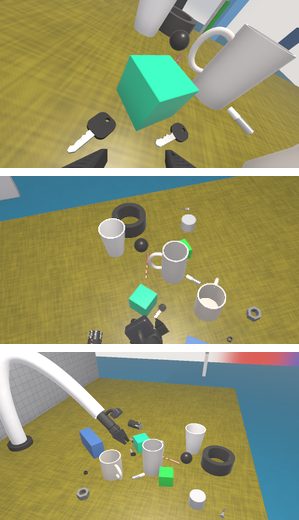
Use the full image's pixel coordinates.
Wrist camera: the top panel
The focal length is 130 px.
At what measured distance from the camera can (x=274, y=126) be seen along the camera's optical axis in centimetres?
24.8

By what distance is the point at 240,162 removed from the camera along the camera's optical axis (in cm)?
15.5

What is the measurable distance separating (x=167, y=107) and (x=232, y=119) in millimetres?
152

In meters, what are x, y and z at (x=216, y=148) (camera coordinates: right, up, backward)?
(0.078, -0.076, -0.154)

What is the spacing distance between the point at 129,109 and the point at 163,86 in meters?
0.046

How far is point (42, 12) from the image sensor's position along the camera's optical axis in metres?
0.188

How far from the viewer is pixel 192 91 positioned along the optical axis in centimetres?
11.8

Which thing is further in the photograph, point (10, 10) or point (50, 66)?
point (10, 10)

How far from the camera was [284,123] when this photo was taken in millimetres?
276

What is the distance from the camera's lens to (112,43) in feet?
0.686

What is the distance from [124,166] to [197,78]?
161 millimetres

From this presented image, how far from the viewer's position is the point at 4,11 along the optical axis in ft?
0.521

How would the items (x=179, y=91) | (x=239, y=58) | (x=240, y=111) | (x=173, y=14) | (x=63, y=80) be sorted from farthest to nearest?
(x=173, y=14), (x=240, y=111), (x=239, y=58), (x=63, y=80), (x=179, y=91)

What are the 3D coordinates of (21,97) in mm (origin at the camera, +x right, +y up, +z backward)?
(-103, -11, -106)

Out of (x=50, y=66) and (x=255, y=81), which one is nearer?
(x=50, y=66)

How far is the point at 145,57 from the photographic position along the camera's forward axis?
124mm

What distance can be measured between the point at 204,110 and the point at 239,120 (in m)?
0.058
